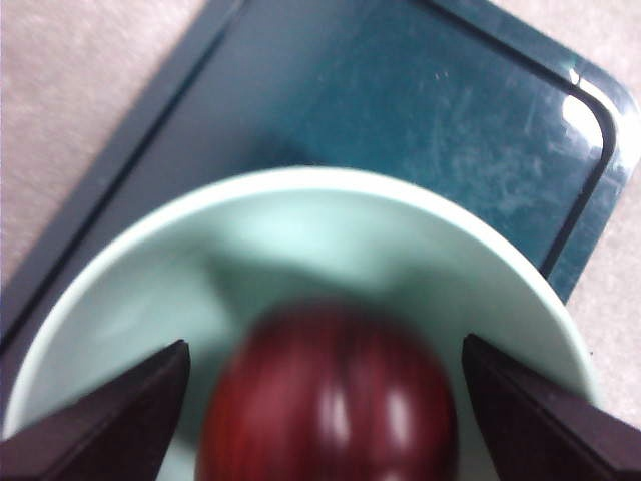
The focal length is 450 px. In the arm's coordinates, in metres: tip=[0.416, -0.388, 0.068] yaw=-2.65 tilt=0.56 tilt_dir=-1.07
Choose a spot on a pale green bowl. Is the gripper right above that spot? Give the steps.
Pale green bowl: pixel (301, 235)
Spot straight below the gripper: (331, 350)
Gap right in the picture ≈ -0.008 m
Gap up in the picture ≈ 0.033 m
Picture right, in the arm's axes = (cos(yaw), sin(yaw)) = (cos(-2.65), sin(-2.65)) = (-0.882, -0.472)
Picture up, in the arm's axes = (-sin(yaw), cos(yaw)) = (0.472, -0.882)
Move = gap right × picture right + gap up × picture up = -0.008 × (-0.882, -0.472) + 0.033 × (0.472, -0.882) = (0.023, -0.025) m
New position = tip + move = (0.416, -0.388) + (0.023, -0.025) = (0.439, -0.413) m
Length of the move = √(0.023² + (-0.025)²) = 0.034 m
Lined up (within 0.02 m)? 0.034 ≥ 0.02, so no
